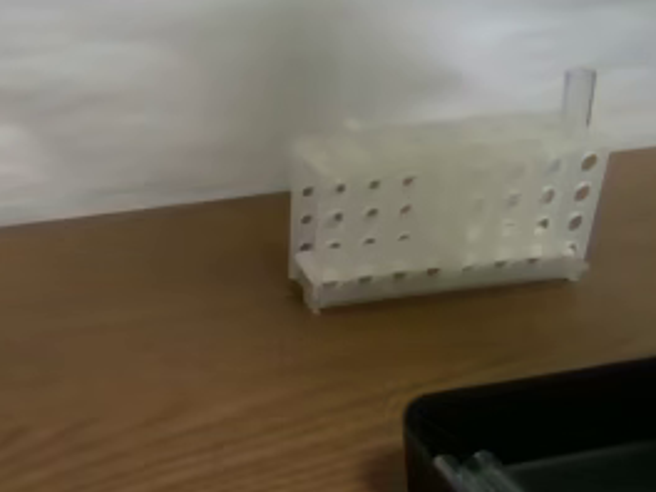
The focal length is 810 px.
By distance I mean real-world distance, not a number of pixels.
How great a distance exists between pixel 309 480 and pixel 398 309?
6.64 inches

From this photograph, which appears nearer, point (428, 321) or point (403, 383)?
point (403, 383)

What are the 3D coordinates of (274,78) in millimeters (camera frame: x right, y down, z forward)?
(-43, -127, 633)

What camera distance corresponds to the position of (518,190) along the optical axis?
1.719ft

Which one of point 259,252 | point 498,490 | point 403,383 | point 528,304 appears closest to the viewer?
point 498,490

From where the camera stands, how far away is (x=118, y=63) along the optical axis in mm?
581

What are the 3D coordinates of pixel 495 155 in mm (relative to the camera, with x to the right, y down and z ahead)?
(92, -51, 509)

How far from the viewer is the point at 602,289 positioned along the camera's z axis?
0.550m

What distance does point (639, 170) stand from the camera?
0.740 m

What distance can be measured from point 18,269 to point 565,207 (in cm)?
35.4

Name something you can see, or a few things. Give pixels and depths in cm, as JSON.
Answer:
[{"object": "white test tube rack", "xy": [446, 217], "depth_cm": 51.4}]

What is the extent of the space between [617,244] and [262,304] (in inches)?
10.14

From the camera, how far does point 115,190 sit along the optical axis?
0.622 meters

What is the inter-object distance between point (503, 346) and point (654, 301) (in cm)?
11.5

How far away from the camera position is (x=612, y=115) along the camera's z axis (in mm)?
767

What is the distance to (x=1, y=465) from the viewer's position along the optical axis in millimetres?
351

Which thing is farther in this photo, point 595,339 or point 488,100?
point 488,100

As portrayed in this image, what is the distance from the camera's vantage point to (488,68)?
0.699 metres
